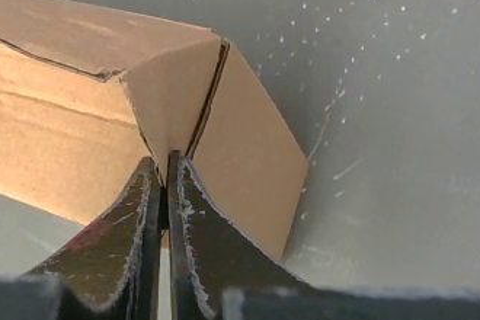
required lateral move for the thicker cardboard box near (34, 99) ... Left
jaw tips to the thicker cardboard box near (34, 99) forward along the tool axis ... 2.4 cm
